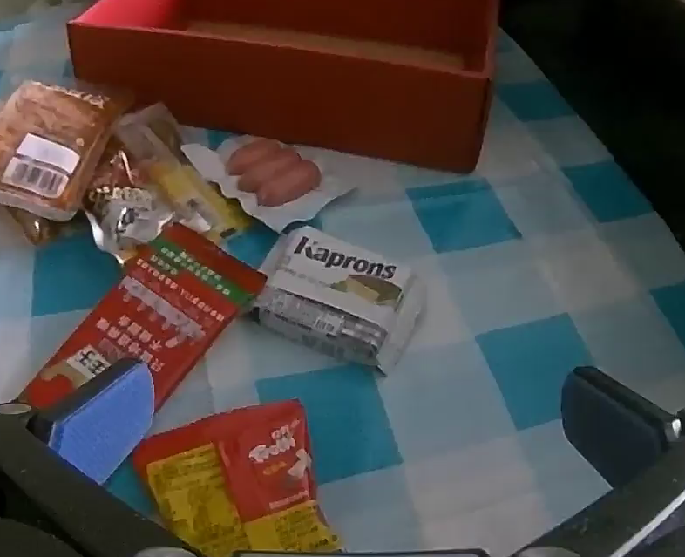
[request] If I'm looking through this camera, how far away is the empty red box at (295, 69) (mm)?
[reply] 379
[request] Between the long red pack at (155, 313) and the blue-checked table at (539, 261), what's closest to the camera?
[reply] long red pack
[request] Which is at a greater distance from the camera, the point at (124, 312) or the red-yellow Trolli pack at (242, 478)?
[reply] point at (124, 312)
[request] Tell me the distance from the camera to the point at (157, 112). Give it in mm.
[reply] 411
[request] Compute the norm of the vector from the blue-checked table at (539, 261) to the red-yellow Trolli pack at (242, 478). Give it in mm.
[reply] 211
[request] Report the depth value at the point at (682, 201). Give it in mm.
[reply] 356
